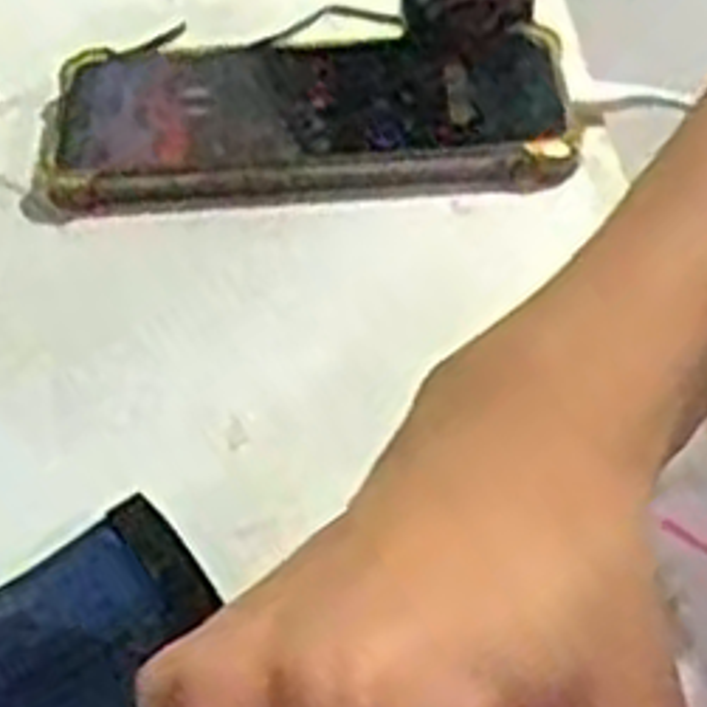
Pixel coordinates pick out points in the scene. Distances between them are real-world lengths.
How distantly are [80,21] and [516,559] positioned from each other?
1.329 ft

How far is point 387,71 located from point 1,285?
0.485ft

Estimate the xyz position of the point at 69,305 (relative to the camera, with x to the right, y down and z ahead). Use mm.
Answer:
(-83, -14, 479)

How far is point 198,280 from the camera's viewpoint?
0.479 meters

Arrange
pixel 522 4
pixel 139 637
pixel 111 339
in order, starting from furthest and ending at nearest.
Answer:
1. pixel 522 4
2. pixel 111 339
3. pixel 139 637

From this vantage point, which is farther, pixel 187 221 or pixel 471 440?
pixel 187 221

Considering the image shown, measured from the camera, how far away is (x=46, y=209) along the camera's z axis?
1.681 ft

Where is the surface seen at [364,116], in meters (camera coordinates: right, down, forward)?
(0.004, -0.075, 0.532)

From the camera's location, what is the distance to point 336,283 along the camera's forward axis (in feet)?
1.552

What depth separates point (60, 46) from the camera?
593 millimetres

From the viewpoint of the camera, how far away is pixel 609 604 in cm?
25.7

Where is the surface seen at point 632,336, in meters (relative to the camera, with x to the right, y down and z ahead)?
(0.051, -0.003, 0.303)

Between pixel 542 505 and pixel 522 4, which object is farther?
pixel 522 4

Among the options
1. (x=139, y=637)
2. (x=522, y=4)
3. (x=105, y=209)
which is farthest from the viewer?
(x=522, y=4)

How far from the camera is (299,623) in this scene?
24.9 cm

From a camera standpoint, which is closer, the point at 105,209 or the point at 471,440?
the point at 471,440

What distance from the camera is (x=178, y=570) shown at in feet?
1.165

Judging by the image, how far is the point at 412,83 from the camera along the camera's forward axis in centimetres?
54.3

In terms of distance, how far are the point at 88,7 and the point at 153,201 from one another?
0.475 ft

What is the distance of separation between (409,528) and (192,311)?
0.706ft

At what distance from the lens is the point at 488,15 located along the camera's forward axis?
0.552m

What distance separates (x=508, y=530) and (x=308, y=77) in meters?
0.312
